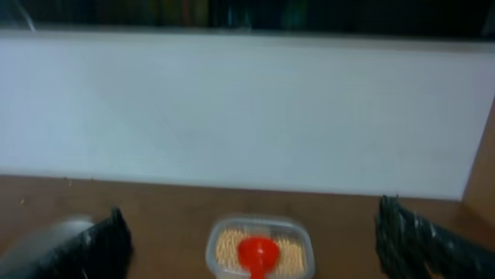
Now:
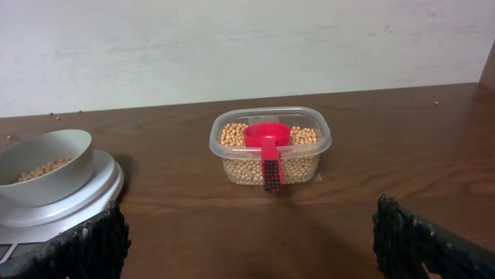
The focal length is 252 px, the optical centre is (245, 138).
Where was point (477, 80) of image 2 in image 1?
[460, 198]
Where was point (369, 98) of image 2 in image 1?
[359, 205]
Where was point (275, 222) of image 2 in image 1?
out of view
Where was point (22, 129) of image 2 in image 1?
[36, 191]
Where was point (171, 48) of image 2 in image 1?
[185, 138]
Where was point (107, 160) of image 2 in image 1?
hidden
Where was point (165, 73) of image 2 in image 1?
[175, 157]
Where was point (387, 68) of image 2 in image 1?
[376, 177]
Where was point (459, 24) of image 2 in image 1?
[440, 149]
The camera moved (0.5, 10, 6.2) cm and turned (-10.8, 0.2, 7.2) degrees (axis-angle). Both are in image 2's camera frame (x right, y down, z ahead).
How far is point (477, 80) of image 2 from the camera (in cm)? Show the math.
Match in image 1: (460, 198)
Lens distortion: small
With the camera's turn undone = (460, 198) rotated by (10.8, -0.2, -7.2) degrees = (458, 123)
Shift in y = 123 - 80 = 43 px
Pixels from centre = 123 - 138 = -15 px
Depth = (focal length * move down - pixels from centre * move ahead) / shift = (252 * 10 - (-15) * 6.2) / 43 = (2520 - (-93)) / 43 = 2613 / 43 = 60.8 cm
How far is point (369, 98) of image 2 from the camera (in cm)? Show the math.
Match in image 1: (359, 205)
Lens distortion: small
With the camera's turn undone = (359, 205) rotated by (10.8, -0.2, -7.2) degrees = (359, 142)
Shift in y = 142 - 98 = 44 px
Pixels from centre = 142 - 138 = 4 px
Depth = (focal length * move down - pixels from centre * move ahead) / shift = (252 * 10 - 4 * 6.2) / 44 = (2520 - 24.8) / 44 = 2495.2 / 44 = 56.7 cm
